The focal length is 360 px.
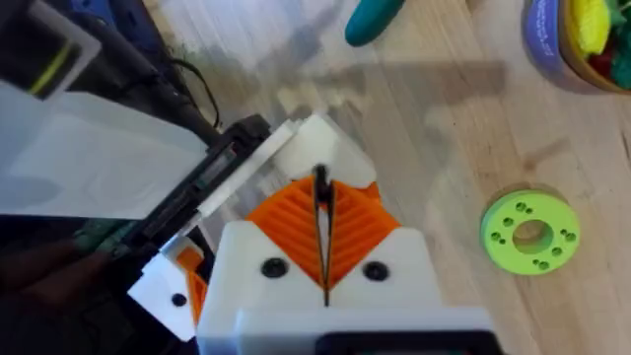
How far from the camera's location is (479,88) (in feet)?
1.144

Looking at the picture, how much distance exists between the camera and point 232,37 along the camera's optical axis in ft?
1.211

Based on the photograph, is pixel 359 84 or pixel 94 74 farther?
pixel 359 84

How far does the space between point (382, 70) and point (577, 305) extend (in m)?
0.331

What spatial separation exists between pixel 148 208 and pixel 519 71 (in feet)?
1.102

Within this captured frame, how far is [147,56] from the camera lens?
1.204 ft

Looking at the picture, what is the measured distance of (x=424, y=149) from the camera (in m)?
0.371

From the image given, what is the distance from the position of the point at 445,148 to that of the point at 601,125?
5.67 inches

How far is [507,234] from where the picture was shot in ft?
1.188

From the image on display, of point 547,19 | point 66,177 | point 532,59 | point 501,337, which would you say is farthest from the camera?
point 501,337

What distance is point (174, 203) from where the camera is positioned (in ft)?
0.661

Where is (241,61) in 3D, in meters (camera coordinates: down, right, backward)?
(-0.115, -0.082, -0.374)

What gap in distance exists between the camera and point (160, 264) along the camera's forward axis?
0.233 m

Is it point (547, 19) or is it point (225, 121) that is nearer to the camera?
point (547, 19)

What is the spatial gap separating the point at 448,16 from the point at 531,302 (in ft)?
1.045

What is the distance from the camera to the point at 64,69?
0.101m

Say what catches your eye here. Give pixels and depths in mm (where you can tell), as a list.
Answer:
- bucket (552, 44): 268 mm
- thin dark rod (320, 192)

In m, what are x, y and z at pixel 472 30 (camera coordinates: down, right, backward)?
(-0.133, 0.143, -0.336)
